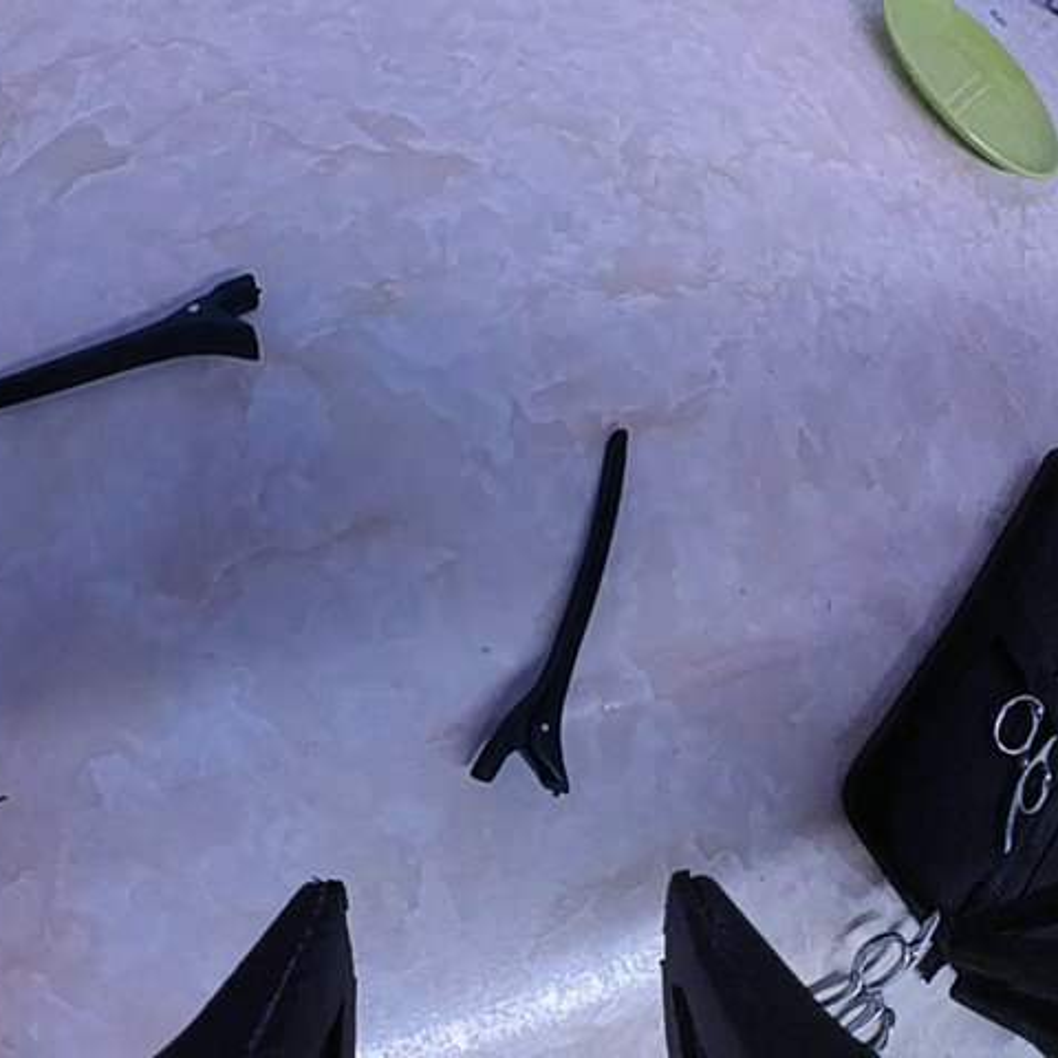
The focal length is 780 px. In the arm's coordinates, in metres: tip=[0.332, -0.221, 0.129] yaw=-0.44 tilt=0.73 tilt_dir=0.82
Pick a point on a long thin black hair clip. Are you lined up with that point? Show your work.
Long thin black hair clip: pixel (203, 329)
Going straight down, the gripper lands at: (390, 808)
Gap right in the image: about -0.059 m
Gap up in the image: about 0.132 m
Image right, in the arm's axes = (cos(yaw), sin(yaw)) = (cos(-0.44), sin(-0.44)) = (0.905, -0.426)
Image up, in the arm's axes = (-sin(yaw), cos(yaw)) = (0.426, 0.905)
Move = gap right * image right + gap up * image up = -0.059 * (0.905, -0.426) + 0.132 * (0.426, 0.905) = (0.003, 0.145) m
New position = tip + move = (0.332, -0.221) + (0.003, 0.145) = (0.335, -0.076) m
Length of the move = sqrt(0.003^2 + 0.145^2) = 0.145 m
Lined up (within 0.02 m)? 0.145 >= 0.02, so no
